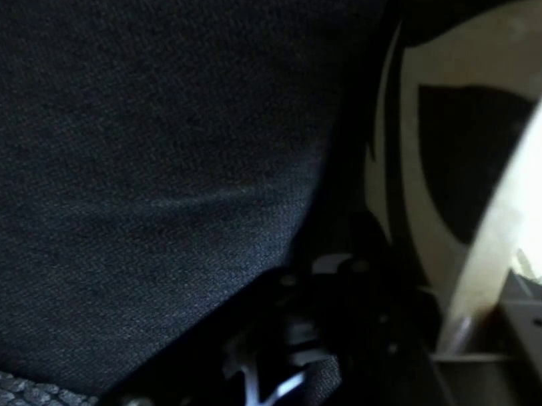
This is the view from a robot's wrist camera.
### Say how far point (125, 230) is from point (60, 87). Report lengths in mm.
~75 mm

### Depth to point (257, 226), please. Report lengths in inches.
Around 10.7 in.

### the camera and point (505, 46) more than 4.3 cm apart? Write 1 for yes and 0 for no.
1

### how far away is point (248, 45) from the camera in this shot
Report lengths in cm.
Depth: 22.5 cm.

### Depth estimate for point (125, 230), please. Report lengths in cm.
Somewhere near 25.5 cm.

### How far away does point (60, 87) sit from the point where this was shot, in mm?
Maybe 231 mm.

